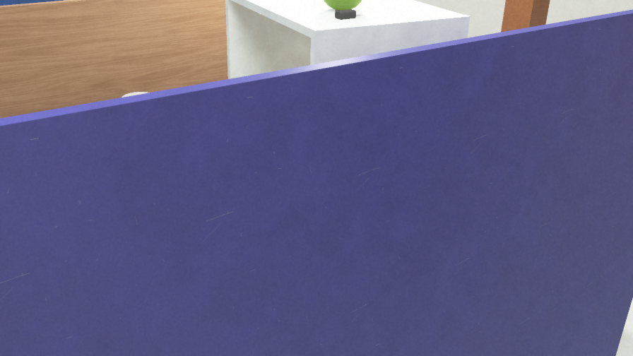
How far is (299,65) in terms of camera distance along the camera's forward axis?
1430 millimetres

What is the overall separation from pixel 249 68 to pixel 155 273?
73.3 cm

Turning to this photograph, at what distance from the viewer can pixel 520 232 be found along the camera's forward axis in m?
1.19

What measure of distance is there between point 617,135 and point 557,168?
0.20m

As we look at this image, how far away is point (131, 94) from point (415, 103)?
0.68m

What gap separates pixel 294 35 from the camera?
1.40m

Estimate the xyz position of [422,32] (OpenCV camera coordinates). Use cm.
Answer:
(18.0, -24.9, 108.6)

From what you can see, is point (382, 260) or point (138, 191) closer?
point (138, 191)

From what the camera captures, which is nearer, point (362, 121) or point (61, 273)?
point (61, 273)

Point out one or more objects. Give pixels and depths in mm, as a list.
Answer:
- plug (347, 14): 1068 mm

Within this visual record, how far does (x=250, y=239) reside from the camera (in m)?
0.80

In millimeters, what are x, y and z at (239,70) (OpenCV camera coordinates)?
(-166, -231, 1365)

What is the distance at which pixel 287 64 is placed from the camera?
1.41 meters

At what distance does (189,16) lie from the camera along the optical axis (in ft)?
5.77

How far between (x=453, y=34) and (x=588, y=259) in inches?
25.02

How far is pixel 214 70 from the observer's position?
186.7cm

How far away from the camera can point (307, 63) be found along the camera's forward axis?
1.44 meters

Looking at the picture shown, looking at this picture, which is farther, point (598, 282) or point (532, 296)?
point (598, 282)
